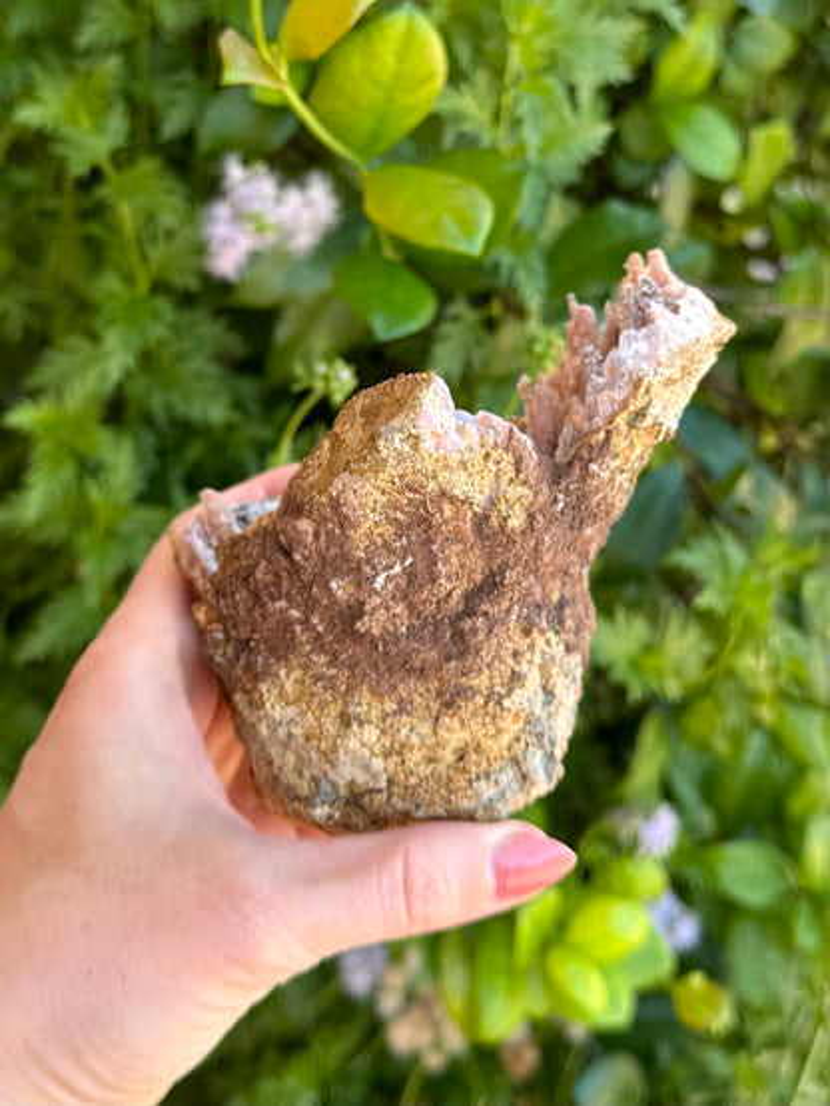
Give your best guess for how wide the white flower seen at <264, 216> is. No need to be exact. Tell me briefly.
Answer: My estimate is 38 mm.
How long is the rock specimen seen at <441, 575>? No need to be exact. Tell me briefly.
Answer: around 145 mm
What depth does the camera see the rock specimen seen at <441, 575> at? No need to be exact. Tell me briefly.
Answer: Roughly 328 mm from the viewpoint.
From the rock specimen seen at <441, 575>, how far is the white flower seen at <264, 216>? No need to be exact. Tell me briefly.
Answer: Looks like 140 mm.
